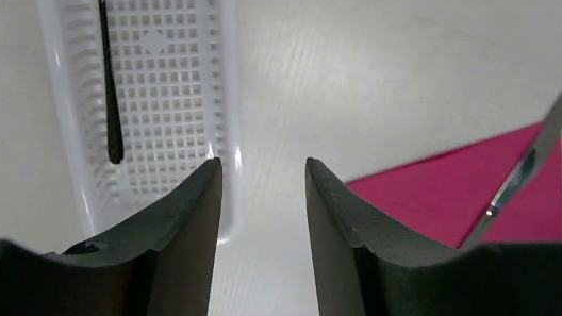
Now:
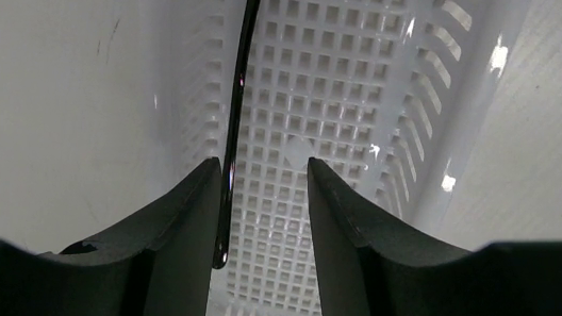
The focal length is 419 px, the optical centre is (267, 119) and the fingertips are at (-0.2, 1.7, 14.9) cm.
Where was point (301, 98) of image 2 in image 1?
[145, 0]
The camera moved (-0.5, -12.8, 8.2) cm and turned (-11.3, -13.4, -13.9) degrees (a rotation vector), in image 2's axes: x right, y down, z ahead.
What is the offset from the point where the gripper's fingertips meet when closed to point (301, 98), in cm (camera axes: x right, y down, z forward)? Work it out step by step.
Match in image 1: (145, 0)
Lens distortion: small
With the camera's turn undone = (145, 0) rotated by (11.3, 13.4, 13.9) degrees = (284, -106)
Parallax in y = -106 - 98 = -204 px
Pixels from centre = -106 - 119 = -225 px
Depth = (focal length * move down - pixels from centre * move ahead) / parallax = (419 * (-12.8) - (-225) * 8.2) / (-204) = (-5363.2 - (-1845)) / (-204) = -3518.2 / (-204) = 17.2 cm
Right of the camera = (x - centre x) * depth / focal length = (301 - 267) * 17.2 / 419 = 1.4 cm
Down from the camera = (y - centre y) * depth / focal length = (98 - 119) * 17.2 / 419 = -0.9 cm
From the fingertips = (right, down, depth) - fingertips = (1.4, -0.9, 17.2) - (-0.2, 1.7, 14.9) = (1.6, -2.6, 2.3) cm
Between the fingers? no
